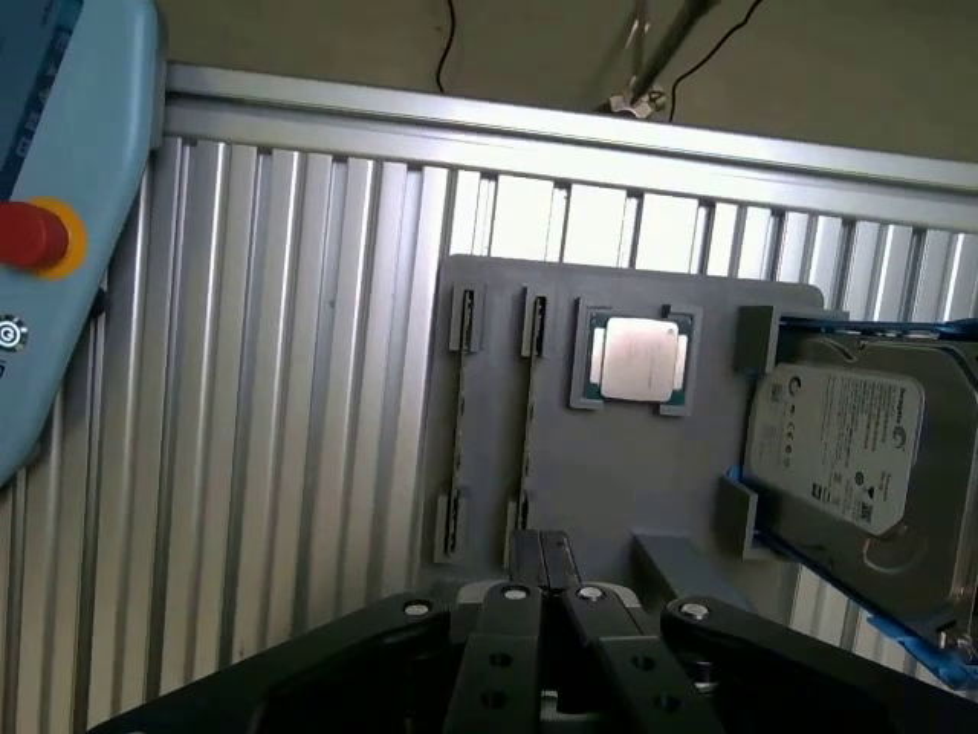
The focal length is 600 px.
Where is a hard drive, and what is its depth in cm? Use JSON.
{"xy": [864, 421], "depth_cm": 23.2}
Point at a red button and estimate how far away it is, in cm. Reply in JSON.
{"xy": [32, 230], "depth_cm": 25.8}
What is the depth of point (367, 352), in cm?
33.0
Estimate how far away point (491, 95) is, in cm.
113.7
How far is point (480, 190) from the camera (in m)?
0.326
